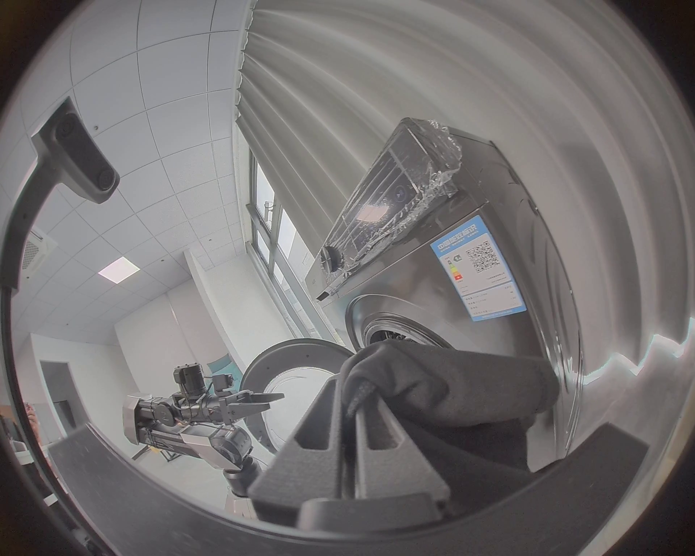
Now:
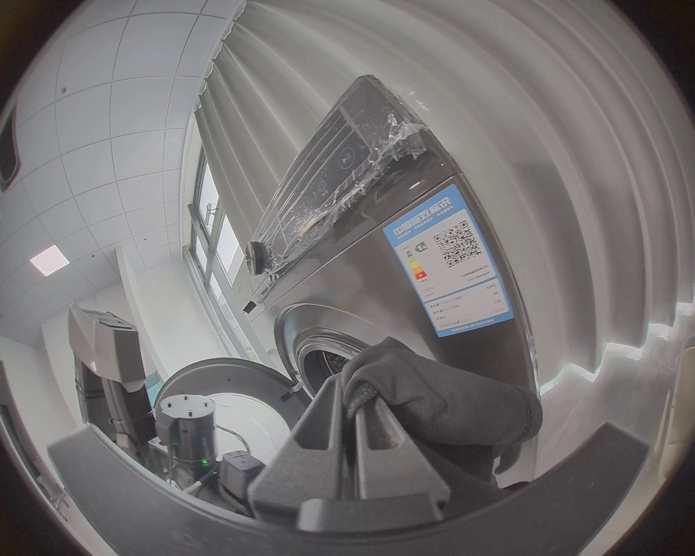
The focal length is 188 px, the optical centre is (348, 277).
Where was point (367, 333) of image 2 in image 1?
[423, 317]
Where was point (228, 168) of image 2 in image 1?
[281, 170]
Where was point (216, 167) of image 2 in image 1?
[269, 170]
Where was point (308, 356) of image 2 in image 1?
[373, 335]
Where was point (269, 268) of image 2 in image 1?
[343, 268]
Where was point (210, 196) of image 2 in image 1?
[266, 194]
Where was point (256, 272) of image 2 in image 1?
[331, 270]
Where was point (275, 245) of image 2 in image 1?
[347, 251]
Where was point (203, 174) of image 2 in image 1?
[255, 174]
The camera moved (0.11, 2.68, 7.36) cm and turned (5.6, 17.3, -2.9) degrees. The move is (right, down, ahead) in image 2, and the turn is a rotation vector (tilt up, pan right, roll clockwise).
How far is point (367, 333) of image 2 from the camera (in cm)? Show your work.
In image 1: (423, 317)
Lens distortion: small
Corrected for the turn = (423, 317) rotated by (-5.6, -17.3, 2.9) degrees = (361, 336)
Disparity in x = 361 - 367 = -6 px, too small to triangulate
Depth: about 22.0 cm
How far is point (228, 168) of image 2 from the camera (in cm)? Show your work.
In image 1: (281, 170)
Lens distortion: too large to triangulate
Depth: about 99.3 cm
